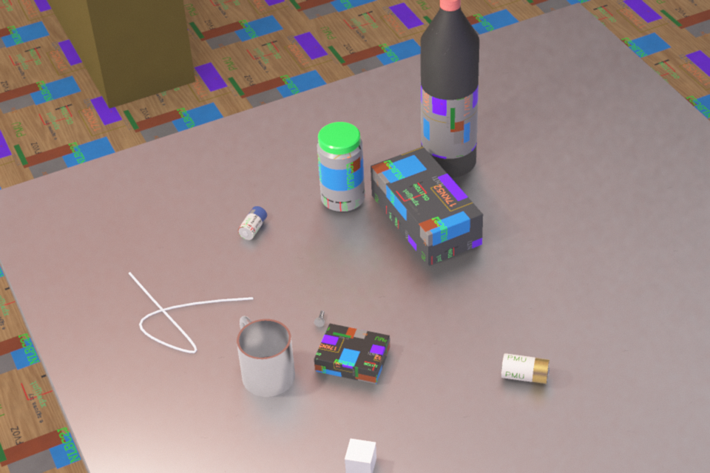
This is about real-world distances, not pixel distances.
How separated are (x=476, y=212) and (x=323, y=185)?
0.800 ft

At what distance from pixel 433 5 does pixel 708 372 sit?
7.821 feet

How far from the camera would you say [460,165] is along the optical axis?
2.134m

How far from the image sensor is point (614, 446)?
175.5cm

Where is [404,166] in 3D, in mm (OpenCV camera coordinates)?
(76, -107, 2076)

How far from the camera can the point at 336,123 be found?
2.051 meters

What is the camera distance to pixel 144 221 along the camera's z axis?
2.104 meters

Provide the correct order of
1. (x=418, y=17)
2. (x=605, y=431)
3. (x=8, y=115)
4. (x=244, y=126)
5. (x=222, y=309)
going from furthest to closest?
(x=418, y=17) > (x=8, y=115) > (x=244, y=126) > (x=222, y=309) > (x=605, y=431)

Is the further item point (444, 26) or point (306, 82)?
point (306, 82)

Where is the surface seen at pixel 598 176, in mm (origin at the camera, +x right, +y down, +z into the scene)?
(383, -95, 2137)

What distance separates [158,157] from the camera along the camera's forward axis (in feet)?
7.263

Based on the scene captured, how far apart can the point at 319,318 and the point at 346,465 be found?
0.866ft

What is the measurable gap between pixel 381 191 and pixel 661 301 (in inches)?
17.69

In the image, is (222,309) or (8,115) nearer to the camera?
(222,309)

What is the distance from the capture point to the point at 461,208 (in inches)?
78.81

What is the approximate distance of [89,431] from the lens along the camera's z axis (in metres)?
1.808

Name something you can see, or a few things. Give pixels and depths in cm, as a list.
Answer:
- battery (252,222): 205.5 cm
- jar (341,166): 203.0 cm

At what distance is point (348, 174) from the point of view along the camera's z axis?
204.3 centimetres
